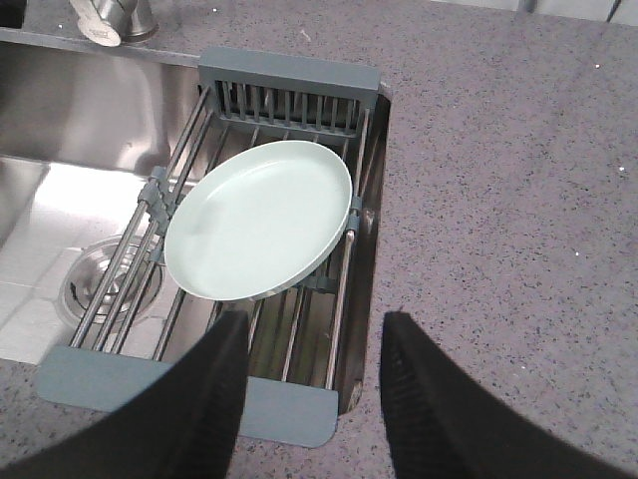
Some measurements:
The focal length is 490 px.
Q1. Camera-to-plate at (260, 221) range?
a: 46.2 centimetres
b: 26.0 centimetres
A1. a

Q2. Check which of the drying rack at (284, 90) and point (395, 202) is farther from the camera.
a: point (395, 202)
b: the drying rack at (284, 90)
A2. b

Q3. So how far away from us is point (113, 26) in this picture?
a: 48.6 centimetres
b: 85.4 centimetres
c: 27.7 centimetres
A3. a

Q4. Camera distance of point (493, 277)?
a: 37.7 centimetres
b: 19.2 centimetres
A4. a

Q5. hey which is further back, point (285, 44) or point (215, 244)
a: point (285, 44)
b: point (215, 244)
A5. a

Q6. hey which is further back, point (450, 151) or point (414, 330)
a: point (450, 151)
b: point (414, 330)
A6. a

